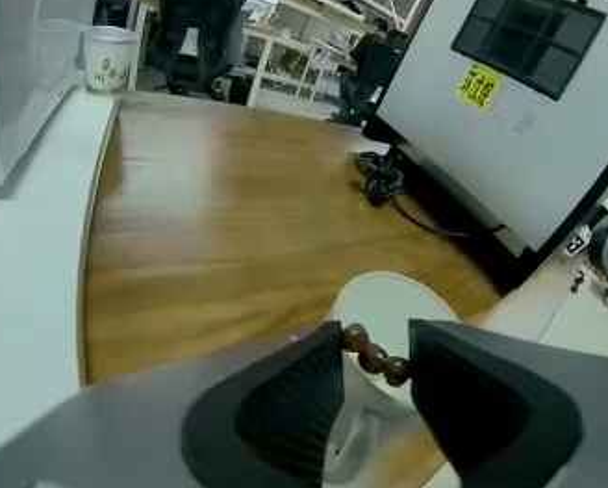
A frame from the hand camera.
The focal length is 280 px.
What's the depth of the spot at (418, 347) in this frame? In cm, please. Answer in JSON.
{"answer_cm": 10.7}
How far off is the spoon at pixel (375, 355) from whoever took this picture? In cm, please. Answer in JSON.
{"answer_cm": 11.7}
How much is the distance from the spoon at pixel (375, 355) to the spot at (249, 104)? In cm, please. Answer in JSON.
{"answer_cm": 227.6}
At what distance from the camera does the spot at (262, 396) appear? In cm, please. Answer in JSON.
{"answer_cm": 7.3}
I need to know which of the spot at (306, 6) and the spot at (197, 36) is farther from the camera. Answer in JSON.
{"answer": "spot at (306, 6)"}
How far would I have to move to get from the spot at (336, 262) to the spot at (262, 396) in a straight line? In cm, please. Answer in JSON.
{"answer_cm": 23.2}
What's the depth to the spot at (147, 271)? In cm, please. Answer in JSON.
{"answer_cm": 22.3}
How far is the spot at (249, 104) from where the picture was taken? In cm, please. Answer in JSON.
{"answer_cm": 204.1}
